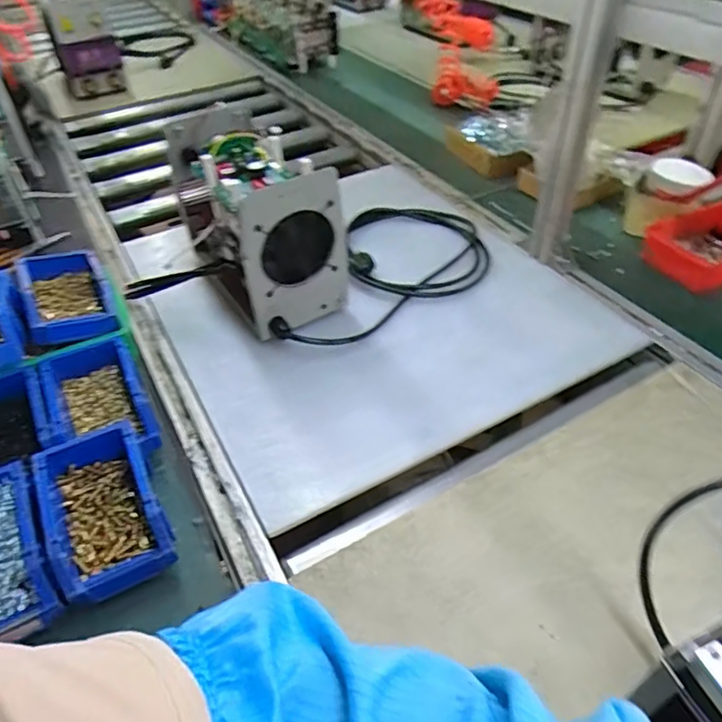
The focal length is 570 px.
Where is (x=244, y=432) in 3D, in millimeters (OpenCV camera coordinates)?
(-152, 94, 744)

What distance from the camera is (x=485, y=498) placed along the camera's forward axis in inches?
25.31

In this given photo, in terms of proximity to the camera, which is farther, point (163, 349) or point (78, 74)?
point (78, 74)

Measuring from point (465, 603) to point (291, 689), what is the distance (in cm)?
35.1

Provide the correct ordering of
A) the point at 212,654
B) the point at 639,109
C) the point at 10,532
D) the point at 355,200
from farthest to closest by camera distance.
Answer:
the point at 639,109, the point at 355,200, the point at 10,532, the point at 212,654

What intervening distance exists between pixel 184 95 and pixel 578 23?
1.381m

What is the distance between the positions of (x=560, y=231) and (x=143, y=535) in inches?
29.94

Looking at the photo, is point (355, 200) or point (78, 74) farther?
point (78, 74)

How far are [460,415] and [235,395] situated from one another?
0.306 m

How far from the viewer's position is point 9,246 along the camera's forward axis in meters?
1.088

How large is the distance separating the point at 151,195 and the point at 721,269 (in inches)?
44.08

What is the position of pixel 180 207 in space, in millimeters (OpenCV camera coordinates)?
(-407, -346, 1290)

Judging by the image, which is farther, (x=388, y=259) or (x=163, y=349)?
(x=388, y=259)

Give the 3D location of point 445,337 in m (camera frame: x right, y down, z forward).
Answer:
(0.123, -0.035, 0.834)

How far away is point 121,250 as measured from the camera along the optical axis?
1108 mm

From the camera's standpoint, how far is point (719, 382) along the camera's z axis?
76.0cm

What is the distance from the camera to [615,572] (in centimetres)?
57.8

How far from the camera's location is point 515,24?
1704mm

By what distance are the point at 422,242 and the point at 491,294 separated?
180 millimetres

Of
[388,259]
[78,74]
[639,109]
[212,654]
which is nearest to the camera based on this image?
[212,654]

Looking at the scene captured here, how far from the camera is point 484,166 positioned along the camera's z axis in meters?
1.191

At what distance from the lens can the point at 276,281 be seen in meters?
0.794

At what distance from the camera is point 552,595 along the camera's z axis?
56.7cm
